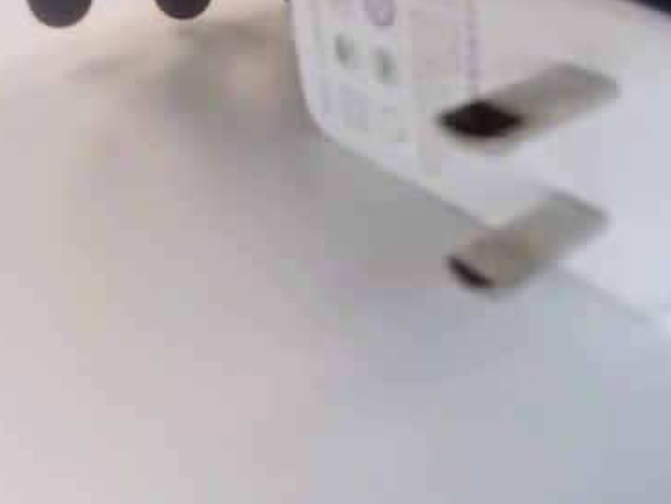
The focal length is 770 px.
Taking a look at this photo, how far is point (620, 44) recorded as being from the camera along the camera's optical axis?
0.070 metres

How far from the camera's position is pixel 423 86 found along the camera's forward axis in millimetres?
98

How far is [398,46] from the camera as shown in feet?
0.323

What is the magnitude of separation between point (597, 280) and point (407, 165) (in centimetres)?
3.4

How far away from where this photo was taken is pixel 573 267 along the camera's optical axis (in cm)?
9.1

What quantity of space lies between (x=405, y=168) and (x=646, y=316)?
42mm

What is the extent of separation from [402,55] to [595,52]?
0.105ft

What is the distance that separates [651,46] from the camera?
6.8cm

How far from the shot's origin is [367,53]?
10.5 centimetres

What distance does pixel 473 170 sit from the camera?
0.098 m

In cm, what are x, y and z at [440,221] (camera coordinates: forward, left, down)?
(10.3, -1.4, -0.4)

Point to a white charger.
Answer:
(504, 141)

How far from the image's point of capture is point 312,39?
11.4 cm

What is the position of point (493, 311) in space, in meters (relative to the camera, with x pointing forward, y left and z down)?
(0.088, -0.019, 0.007)
